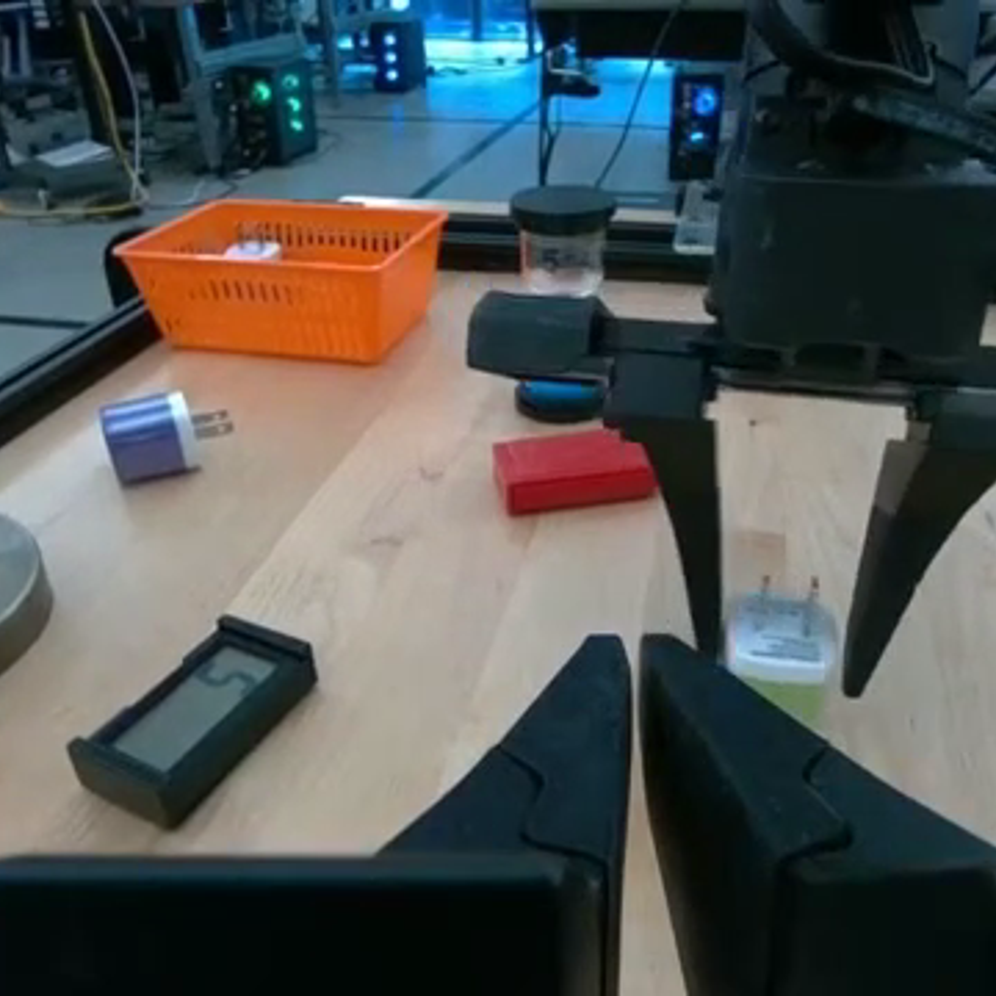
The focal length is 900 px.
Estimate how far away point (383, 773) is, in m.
0.246
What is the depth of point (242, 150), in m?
3.805
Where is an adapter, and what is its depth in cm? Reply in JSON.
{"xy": [778, 643], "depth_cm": 24.3}
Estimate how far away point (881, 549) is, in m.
0.230
